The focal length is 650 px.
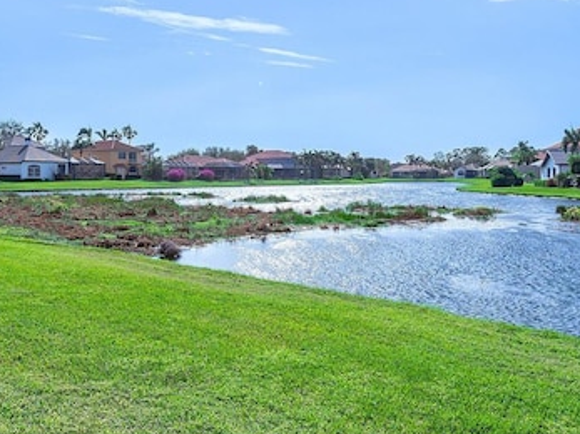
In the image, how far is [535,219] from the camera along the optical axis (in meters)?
45.2

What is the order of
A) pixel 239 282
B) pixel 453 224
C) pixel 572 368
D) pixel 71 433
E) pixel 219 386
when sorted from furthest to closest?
1. pixel 453 224
2. pixel 239 282
3. pixel 572 368
4. pixel 219 386
5. pixel 71 433

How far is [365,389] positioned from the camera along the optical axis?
683 cm

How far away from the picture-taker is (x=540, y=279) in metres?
20.4

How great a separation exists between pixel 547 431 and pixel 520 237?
2867 centimetres

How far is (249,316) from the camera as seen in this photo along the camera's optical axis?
10.2 metres

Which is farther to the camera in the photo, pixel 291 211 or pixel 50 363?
pixel 291 211

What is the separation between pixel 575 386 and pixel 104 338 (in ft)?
18.8

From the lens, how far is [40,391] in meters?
6.38

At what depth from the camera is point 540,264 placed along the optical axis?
23.6 m

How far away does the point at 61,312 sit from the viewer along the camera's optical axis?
9.41 meters

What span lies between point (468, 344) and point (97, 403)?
570cm

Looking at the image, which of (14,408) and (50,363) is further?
(50,363)

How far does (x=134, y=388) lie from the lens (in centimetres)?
657

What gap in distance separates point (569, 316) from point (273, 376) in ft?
34.2

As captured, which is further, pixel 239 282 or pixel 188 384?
pixel 239 282

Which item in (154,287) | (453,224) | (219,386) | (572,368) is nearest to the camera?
(219,386)

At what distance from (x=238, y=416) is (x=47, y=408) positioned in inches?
67.8

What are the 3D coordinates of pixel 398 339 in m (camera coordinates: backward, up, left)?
(-9.41, -1.78, -1.58)

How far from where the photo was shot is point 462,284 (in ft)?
64.2

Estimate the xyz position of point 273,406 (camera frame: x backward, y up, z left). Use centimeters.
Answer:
(-626, -182, 16)

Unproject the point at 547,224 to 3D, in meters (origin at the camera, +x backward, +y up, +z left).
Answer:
(-40.92, -0.50, -16.37)

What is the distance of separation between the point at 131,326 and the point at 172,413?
3.14 m
